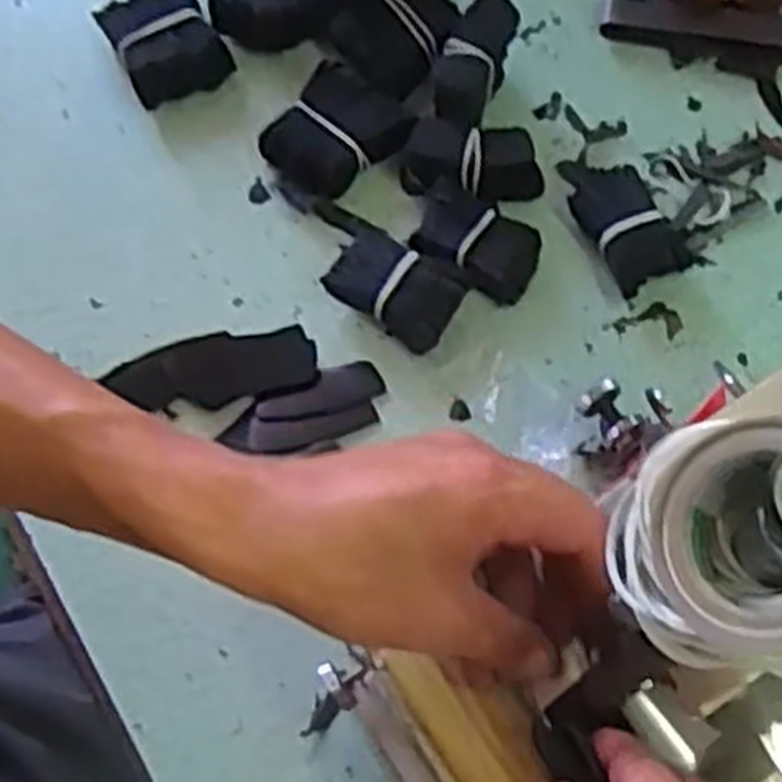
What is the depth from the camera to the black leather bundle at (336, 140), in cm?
61.6
